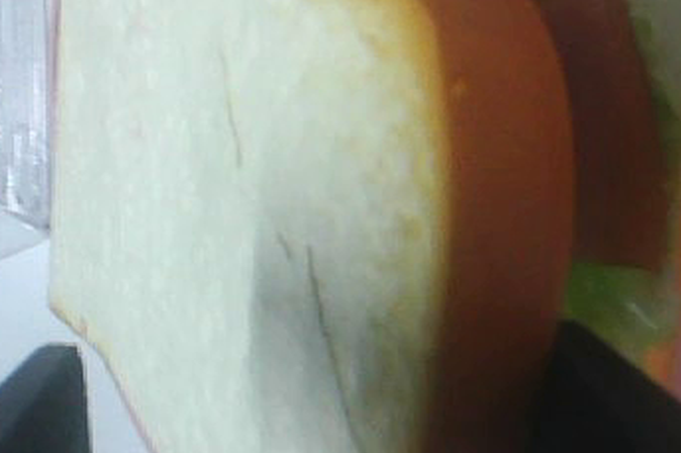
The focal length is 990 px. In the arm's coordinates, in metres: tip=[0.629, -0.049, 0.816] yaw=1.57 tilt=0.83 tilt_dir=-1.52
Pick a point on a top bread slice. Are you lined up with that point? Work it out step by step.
Top bread slice: pixel (311, 238)
Where the gripper would land, going straight down: (289, 404)
Gap right in the picture: about 0.000 m
Gap up in the picture: about 0.022 m
Picture right, in the arm's axes = (cos(yaw), sin(yaw)) = (cos(1.57), sin(1.57)) = (0.001, 1.000)
Picture up, in the arm's axes = (-sin(yaw), cos(yaw)) = (-1.000, 0.001)
Move = gap right * picture right + gap up * picture up = 0.000 * (0.001, 1.000) + 0.022 * (-1.000, 0.001) = (-0.022, 0.000) m
Goal = tip + move = (0.629, -0.049) + (-0.022, 0.000) = (0.607, -0.049) m
Length of the move = sqrt((-0.022)^2 + 0.000^2) = 0.022 m
Lined up (within 0.02 m)? 0.022 >= 0.02, so no
